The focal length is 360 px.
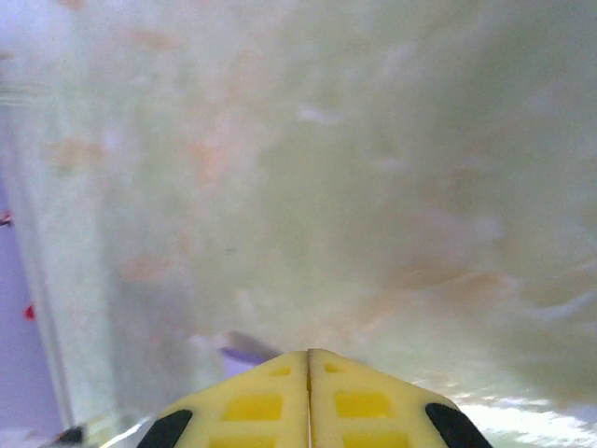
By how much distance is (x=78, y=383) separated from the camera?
0.437 m

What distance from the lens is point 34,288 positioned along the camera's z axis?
0.544 metres

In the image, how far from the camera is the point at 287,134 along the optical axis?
0.130 m

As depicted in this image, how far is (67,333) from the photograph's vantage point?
436 millimetres

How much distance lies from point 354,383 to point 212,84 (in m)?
0.133

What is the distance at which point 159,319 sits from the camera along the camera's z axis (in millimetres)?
235

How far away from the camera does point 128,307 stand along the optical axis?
0.273m

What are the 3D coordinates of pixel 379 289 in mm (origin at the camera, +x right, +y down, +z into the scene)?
(25, 20, 114)

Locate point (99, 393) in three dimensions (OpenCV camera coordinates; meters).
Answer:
(-0.212, 0.177, 0.378)

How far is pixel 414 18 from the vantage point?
9.2cm

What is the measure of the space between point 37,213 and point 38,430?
41.2 centimetres

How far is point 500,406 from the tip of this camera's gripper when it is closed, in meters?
0.052

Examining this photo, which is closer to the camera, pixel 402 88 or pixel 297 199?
pixel 402 88

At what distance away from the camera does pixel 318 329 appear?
0.135 metres

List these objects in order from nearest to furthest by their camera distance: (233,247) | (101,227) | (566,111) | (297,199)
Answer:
(566,111)
(297,199)
(233,247)
(101,227)

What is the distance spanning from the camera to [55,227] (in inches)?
15.31

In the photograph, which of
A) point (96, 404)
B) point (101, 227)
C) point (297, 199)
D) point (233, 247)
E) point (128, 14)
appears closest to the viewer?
point (297, 199)

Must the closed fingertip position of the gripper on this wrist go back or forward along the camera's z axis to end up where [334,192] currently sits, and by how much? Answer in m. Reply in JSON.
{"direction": "forward", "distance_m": 0.027}

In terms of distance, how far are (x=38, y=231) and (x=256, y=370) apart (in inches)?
19.46

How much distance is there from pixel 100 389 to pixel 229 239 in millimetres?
316

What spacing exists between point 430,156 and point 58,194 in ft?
1.249

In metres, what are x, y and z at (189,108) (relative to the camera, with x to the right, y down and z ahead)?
(-0.052, -0.054, 0.170)

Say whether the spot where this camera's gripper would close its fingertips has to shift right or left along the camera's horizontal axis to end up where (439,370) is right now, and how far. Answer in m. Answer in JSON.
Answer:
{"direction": "right", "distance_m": 0.038}

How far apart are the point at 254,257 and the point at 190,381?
114 mm

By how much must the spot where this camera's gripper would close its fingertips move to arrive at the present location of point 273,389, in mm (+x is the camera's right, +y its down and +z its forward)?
(-7, -4, -22)

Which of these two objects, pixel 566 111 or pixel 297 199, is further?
pixel 297 199

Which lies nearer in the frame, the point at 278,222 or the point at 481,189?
the point at 481,189
